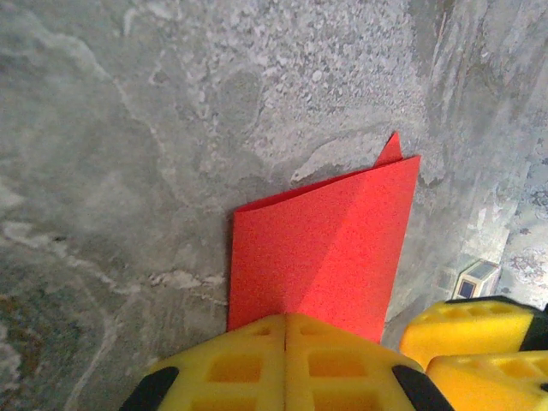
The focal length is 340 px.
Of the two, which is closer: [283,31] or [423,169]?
[283,31]

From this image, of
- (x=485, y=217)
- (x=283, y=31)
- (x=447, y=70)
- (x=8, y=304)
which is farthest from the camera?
(x=485, y=217)

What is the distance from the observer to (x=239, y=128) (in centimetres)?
6.4

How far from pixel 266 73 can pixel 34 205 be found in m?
0.045

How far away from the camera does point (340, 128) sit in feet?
0.293

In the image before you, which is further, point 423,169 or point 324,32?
point 423,169

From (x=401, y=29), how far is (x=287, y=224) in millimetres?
68

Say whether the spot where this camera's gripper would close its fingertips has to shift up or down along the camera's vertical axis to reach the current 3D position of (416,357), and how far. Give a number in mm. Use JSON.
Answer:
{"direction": "down", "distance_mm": 39}

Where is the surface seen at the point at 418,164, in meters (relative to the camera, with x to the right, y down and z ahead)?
(0.056, -0.016, 0.134)

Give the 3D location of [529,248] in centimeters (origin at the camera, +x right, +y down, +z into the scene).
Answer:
(40.3, 6.8, 53.2)

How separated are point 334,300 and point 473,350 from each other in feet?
0.321

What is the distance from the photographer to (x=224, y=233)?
0.069 meters

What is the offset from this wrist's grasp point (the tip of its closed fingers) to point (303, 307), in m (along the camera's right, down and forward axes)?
(0.006, -0.005, 0.008)

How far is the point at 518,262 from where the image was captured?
54.6 cm

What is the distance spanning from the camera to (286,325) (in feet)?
0.265

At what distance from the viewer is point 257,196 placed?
73 millimetres

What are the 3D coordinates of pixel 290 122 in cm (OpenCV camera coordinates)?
(0.3, -1.9, 7.5)

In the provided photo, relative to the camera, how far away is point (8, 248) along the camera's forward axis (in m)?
0.042

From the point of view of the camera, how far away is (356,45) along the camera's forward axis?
0.277 feet

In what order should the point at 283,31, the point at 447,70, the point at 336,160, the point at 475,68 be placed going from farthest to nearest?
the point at 475,68 > the point at 447,70 > the point at 336,160 > the point at 283,31

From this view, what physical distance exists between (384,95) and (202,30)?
66 millimetres

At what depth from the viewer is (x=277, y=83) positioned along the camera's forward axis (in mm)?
68

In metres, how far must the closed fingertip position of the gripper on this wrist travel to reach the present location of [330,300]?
0.026

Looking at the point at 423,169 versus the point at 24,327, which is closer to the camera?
the point at 24,327

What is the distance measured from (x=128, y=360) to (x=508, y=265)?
64.9cm

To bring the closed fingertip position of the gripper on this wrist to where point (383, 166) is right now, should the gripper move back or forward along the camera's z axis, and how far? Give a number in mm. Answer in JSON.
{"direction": "forward", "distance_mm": 19}

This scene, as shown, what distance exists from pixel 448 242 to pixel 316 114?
17.7 centimetres
